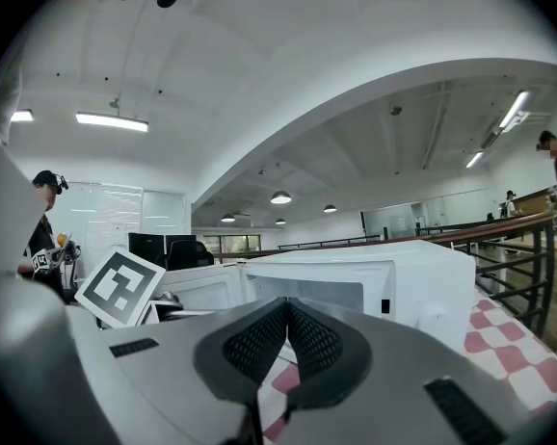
distance camera the microwave at [366, 283]
Measure in feet. Number only.
0.6
I want to know how far the spot at pixel [273, 319] is from the camera. Measure in feet. Number only.
0.3
Depth-wise, which is further back, the spot at pixel [202, 220] or the spot at pixel [186, 165]?
spot at pixel [202, 220]
From the microwave at [366, 283], how far is the spot at pixel [173, 141]? Measure in feet. Number only.
12.4
What's the camera depth reading for the spot at pixel [173, 141]? Measure in feet. Number only.
8.4
